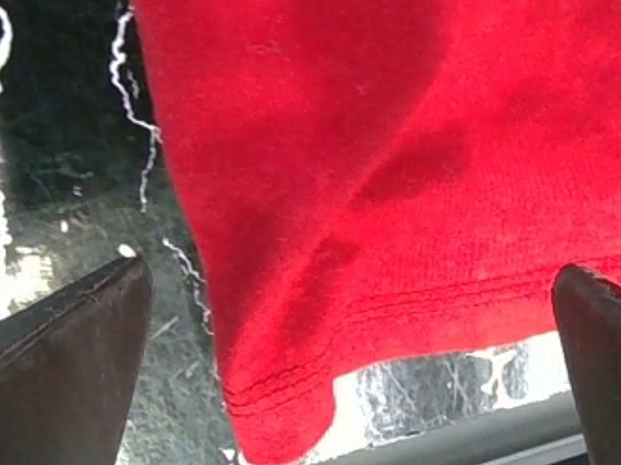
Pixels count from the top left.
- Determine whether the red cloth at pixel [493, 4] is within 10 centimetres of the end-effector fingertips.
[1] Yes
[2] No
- [1] Yes
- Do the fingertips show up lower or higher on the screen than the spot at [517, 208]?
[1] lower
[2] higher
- [1] lower
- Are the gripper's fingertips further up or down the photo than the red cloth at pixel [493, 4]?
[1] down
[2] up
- [1] down
